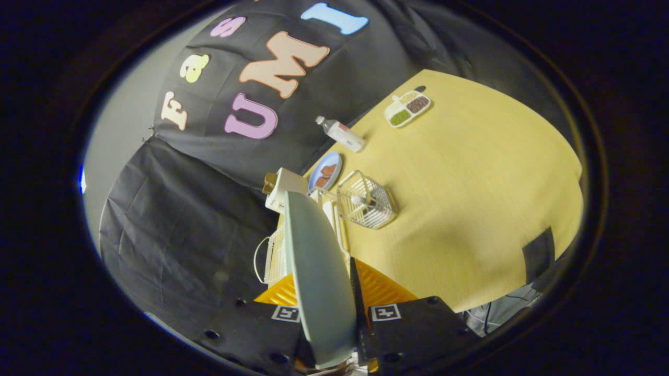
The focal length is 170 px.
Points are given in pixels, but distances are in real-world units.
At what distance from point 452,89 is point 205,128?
4.018 feet

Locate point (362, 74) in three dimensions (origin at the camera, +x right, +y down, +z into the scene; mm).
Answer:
(107, -606, 570)

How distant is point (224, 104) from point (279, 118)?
34.6cm

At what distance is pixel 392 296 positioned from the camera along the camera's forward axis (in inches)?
3.09

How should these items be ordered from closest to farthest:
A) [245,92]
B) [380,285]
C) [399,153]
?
1. [380,285]
2. [399,153]
3. [245,92]

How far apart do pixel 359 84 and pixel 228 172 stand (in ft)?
3.433

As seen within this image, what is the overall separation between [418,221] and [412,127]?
30.2 cm

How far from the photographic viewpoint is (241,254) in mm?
854

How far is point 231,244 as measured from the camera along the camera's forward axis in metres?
0.844

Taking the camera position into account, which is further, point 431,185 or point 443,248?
point 431,185

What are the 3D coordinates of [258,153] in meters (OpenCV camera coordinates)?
(-0.486, -0.291, 0.940)

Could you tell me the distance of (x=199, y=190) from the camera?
0.840 m

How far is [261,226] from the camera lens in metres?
1.017

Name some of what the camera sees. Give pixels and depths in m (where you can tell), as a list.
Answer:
- clear bottle [341, 133]
- pale green plate [316, 271]: 0.076 m
- yellow table [470, 198]: 0.224 m
- white wire basket [366, 201]
- white dish rack [274, 253]: 0.726 m
- white box-like appliance [282, 189]

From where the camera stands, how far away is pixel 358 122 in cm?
68.2

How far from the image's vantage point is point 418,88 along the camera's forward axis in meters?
0.448

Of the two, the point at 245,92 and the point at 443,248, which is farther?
the point at 245,92

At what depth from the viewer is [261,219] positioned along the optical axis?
1.042 meters
